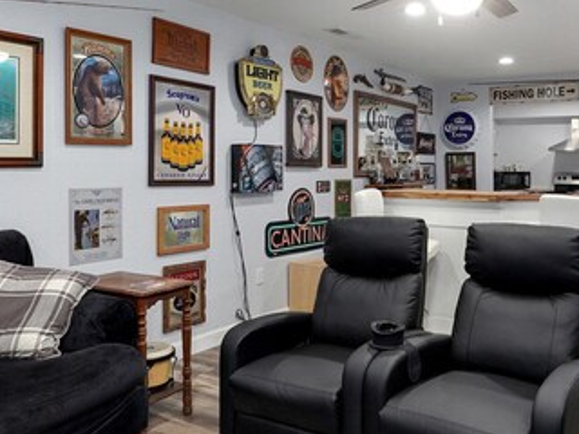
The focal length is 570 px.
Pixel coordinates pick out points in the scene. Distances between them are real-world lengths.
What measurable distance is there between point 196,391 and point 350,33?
311cm

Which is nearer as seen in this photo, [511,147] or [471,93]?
[471,93]

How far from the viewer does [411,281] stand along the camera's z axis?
8.92 feet

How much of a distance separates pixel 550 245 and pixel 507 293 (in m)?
0.30

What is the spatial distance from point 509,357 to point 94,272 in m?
2.49

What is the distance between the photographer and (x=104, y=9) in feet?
11.8

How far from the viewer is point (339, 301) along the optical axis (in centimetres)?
287

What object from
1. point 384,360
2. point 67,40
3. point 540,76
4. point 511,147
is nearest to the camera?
point 384,360

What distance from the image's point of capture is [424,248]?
2.72m

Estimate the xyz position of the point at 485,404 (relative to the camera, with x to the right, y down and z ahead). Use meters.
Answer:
(0.70, 0.66, 1.99)

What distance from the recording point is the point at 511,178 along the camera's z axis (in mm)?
7359

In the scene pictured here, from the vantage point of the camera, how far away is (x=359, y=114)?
580 centimetres

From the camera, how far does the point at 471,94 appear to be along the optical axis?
7103mm

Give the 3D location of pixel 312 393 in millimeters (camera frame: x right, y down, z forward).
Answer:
(101, 696, 2310)

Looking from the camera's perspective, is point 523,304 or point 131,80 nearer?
point 523,304

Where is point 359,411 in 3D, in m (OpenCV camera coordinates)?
(0.27, 0.74, 2.19)

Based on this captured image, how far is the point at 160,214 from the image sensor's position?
13.1 ft

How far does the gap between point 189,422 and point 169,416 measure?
144mm

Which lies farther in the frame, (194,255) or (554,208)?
(194,255)

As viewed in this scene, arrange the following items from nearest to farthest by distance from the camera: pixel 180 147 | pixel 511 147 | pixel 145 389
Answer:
pixel 145 389 < pixel 180 147 < pixel 511 147

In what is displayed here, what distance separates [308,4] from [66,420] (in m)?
3.00

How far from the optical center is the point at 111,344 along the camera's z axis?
9.09 feet

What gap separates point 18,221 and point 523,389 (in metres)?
2.70
